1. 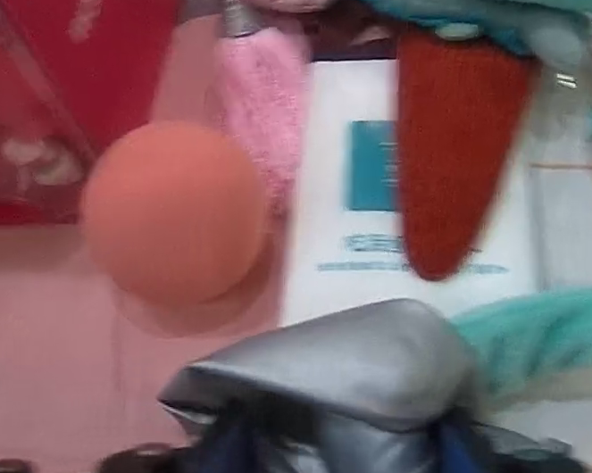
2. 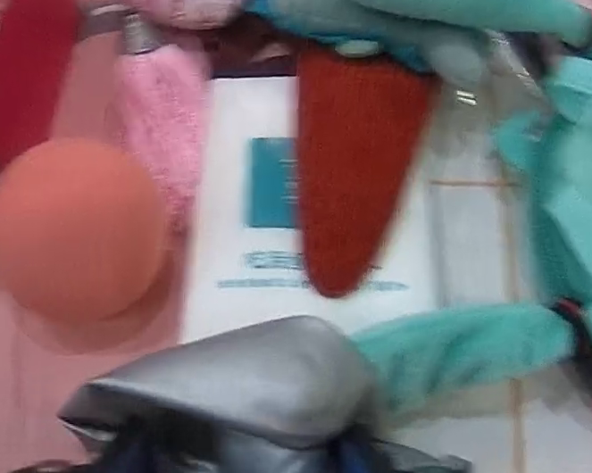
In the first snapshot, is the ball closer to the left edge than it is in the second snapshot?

no

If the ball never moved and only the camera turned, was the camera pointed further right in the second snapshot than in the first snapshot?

yes

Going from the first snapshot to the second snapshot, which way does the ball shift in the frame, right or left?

left

